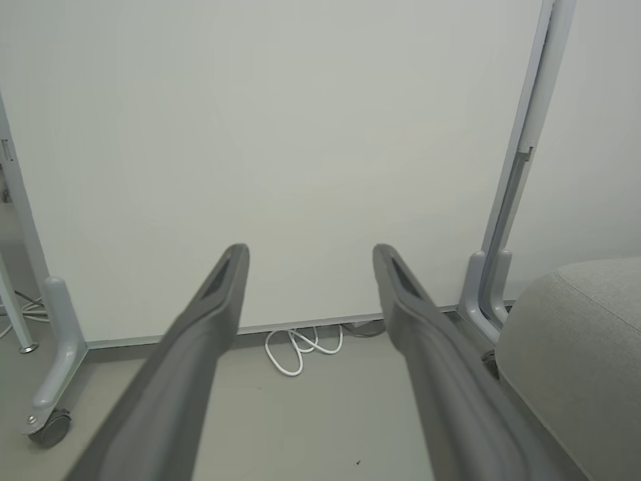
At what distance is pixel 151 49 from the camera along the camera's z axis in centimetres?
51.0

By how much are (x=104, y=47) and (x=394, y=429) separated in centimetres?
85.1

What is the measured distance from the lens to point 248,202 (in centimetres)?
65.2

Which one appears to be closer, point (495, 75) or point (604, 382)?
point (604, 382)

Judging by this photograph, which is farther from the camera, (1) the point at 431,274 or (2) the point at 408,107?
(1) the point at 431,274

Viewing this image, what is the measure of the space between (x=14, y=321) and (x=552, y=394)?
1126mm

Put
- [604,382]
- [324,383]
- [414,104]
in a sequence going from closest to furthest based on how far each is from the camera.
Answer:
[604,382] → [414,104] → [324,383]

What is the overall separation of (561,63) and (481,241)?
41.9cm

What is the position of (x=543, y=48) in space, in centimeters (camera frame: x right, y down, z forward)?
(46.2, -39.8, 64.2)

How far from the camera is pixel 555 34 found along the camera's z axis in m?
0.625

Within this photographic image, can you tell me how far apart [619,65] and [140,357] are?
1.287 m

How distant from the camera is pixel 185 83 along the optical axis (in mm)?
541

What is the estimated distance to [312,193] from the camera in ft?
2.198

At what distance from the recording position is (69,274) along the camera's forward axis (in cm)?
64.4

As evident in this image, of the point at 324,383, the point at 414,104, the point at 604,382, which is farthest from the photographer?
the point at 324,383

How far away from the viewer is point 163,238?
64.9 cm

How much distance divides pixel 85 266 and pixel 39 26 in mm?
421

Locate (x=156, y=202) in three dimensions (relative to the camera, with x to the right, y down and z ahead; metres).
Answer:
(-0.312, -0.074, 0.617)

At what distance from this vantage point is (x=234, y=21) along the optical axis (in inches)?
20.27

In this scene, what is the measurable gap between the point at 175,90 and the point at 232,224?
0.264 meters

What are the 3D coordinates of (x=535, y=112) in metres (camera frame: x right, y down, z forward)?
(0.472, -0.282, 0.694)

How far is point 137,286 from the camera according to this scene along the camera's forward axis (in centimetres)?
68.3

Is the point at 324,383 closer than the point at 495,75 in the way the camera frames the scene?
No
